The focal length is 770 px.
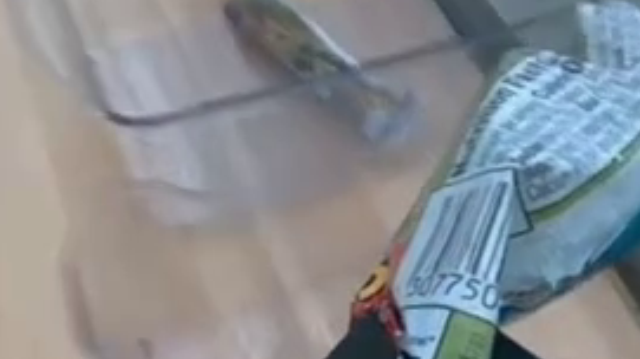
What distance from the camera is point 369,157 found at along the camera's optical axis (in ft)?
1.332

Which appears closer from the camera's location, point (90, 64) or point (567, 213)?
point (567, 213)

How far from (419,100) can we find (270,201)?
0.108 meters

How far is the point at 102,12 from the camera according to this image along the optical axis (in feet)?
1.454

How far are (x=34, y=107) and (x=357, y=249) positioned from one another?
0.595 ft

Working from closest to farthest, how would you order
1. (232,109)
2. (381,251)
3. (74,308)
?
(74,308)
(381,251)
(232,109)

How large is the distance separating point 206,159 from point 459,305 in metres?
0.311

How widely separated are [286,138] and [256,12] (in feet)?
0.238

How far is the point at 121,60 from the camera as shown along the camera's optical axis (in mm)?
425

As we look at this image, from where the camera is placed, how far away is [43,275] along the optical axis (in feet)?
1.145

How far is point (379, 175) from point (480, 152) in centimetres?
29.0

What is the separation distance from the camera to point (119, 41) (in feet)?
1.421

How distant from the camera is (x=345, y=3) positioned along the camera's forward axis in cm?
47.0

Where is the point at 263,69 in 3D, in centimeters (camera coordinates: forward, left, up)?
(43.1, 3.1, 6.0)

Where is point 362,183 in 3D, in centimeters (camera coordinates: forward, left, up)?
(39.7, -2.2, -0.2)

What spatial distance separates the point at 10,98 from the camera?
40.3 centimetres

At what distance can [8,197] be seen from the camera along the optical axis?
0.370m

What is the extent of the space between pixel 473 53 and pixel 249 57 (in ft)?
0.431

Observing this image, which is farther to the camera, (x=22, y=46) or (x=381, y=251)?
(x=22, y=46)

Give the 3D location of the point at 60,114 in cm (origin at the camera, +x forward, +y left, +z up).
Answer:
(40.1, 13.3, 3.3)

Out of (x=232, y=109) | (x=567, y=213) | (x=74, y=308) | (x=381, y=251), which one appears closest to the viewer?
(x=567, y=213)

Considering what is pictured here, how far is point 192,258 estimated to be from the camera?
36.2cm

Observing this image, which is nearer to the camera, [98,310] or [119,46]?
[98,310]
